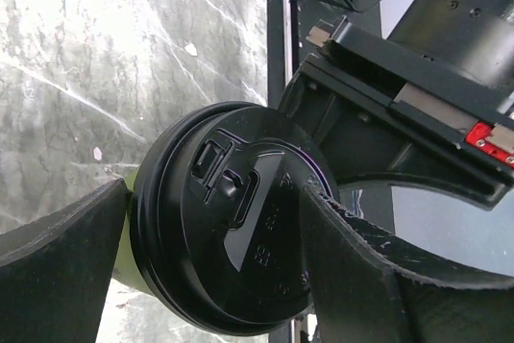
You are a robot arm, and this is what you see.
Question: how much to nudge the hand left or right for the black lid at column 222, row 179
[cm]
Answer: Right by 0.5 cm

